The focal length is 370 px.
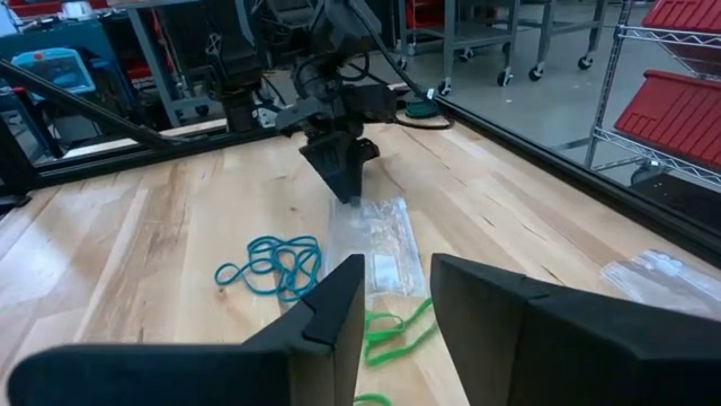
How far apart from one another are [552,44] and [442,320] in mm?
4108

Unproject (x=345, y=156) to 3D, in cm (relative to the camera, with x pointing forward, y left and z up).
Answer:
(41.4, 1.9, 5.5)

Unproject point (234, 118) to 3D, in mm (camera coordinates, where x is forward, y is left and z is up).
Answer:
(647, 227, 153)

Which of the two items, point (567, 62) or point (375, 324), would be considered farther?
point (567, 62)

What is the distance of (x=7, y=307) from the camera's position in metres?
0.359

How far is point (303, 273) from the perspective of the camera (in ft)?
1.157

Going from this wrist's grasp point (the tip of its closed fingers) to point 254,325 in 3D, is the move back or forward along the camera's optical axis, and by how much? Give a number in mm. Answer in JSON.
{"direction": "forward", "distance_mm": 196}

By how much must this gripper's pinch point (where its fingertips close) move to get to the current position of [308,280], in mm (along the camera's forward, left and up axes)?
(234, 62, -52)

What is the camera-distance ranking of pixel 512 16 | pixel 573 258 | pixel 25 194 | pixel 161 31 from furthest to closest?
pixel 512 16 > pixel 161 31 > pixel 25 194 > pixel 573 258

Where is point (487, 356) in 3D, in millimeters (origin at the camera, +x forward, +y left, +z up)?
(71, -25, -30)

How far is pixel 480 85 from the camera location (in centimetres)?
315.3

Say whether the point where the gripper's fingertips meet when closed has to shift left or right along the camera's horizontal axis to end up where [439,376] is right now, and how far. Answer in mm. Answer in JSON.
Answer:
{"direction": "right", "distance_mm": 43}

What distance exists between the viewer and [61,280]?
0.386m

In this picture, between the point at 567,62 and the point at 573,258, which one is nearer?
the point at 573,258

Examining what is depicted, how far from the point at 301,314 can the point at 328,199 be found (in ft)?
1.322

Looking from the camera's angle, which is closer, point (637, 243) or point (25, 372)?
point (25, 372)

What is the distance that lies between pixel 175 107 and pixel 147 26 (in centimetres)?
60.0

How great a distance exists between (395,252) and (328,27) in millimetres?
250

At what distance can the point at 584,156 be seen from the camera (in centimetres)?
190.3

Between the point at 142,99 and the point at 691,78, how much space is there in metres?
3.151

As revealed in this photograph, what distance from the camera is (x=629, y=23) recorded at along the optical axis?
3.758ft

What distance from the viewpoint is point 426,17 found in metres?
3.817

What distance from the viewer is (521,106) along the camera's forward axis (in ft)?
8.699

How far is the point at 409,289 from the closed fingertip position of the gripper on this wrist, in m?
0.221

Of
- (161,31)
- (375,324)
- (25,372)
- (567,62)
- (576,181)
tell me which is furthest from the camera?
(567,62)

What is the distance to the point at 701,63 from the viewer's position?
1.029 m

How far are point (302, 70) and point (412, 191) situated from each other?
0.654ft
